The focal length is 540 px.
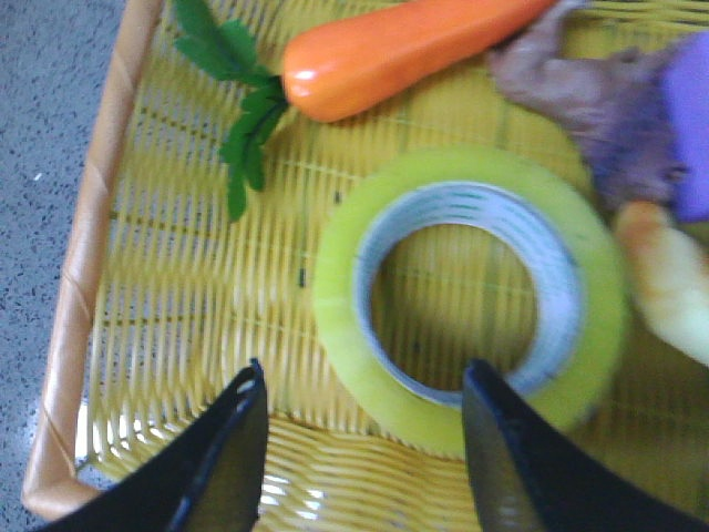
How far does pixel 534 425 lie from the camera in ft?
0.28

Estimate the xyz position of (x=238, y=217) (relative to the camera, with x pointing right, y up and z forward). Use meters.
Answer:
(-0.056, 0.017, 0.254)

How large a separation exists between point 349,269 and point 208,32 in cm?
13.3

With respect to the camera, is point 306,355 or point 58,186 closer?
point 306,355

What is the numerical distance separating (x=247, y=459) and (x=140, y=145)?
0.552 feet

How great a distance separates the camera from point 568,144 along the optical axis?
0.845 feet

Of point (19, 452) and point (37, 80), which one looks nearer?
point (19, 452)

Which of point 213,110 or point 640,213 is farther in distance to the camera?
point 213,110

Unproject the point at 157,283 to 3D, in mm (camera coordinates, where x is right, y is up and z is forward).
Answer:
(-84, -12, 228)

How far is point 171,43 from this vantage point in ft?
0.78

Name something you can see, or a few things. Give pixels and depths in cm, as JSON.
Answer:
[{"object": "flat yellow translucent tape roll", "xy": [471, 296], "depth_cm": 24.5}]

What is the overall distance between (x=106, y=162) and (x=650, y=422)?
24.4 cm

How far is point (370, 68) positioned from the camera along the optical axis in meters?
0.24

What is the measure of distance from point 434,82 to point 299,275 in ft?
0.38

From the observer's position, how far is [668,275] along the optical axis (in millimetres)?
213

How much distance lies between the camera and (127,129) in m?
0.22

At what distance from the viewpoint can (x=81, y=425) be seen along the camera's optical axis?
0.650ft

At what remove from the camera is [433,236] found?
9.99 inches
